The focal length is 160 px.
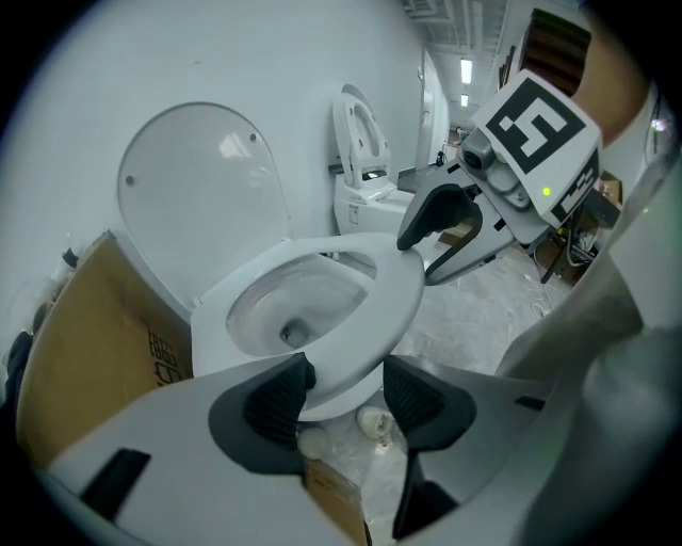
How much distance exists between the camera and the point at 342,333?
114mm

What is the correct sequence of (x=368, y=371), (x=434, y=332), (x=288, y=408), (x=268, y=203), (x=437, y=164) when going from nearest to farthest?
1. (x=288, y=408)
2. (x=368, y=371)
3. (x=268, y=203)
4. (x=434, y=332)
5. (x=437, y=164)

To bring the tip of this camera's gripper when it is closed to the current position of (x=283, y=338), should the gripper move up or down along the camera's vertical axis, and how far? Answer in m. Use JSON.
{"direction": "down", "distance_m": 0.158}

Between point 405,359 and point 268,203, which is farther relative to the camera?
point 268,203

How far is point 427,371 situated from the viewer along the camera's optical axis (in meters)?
0.061

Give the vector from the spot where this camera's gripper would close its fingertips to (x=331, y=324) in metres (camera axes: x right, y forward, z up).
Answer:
(-0.046, 0.380, -0.106)

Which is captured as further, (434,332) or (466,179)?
(434,332)

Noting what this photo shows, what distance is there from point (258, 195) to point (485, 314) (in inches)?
44.86

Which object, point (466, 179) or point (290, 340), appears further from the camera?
point (290, 340)

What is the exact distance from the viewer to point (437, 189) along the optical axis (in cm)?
14.0

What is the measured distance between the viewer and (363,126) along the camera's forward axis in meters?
0.730

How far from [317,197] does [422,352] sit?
3.027ft

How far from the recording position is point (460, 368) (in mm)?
539

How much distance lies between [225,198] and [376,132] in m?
0.920

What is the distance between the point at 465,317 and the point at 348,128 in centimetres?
108.7

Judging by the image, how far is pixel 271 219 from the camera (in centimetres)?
39.5

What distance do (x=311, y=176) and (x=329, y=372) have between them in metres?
0.862

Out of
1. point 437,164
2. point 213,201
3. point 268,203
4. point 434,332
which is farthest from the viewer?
point 437,164

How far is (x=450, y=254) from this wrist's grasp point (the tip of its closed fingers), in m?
0.115

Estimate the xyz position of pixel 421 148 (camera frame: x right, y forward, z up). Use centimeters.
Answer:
(129.7, 214.7, 210.6)

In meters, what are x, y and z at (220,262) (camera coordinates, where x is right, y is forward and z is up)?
(-0.287, 0.318, 0.026)

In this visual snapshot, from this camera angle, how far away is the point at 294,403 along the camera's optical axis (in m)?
0.069

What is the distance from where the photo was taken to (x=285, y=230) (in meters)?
0.444

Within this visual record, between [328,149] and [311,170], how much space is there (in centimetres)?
17.3

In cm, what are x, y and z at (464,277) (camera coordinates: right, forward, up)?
(79.5, 92.4, -2.5)

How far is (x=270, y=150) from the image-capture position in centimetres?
31.9

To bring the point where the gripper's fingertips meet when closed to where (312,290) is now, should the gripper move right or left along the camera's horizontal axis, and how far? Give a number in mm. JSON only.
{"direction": "left", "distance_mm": 101}
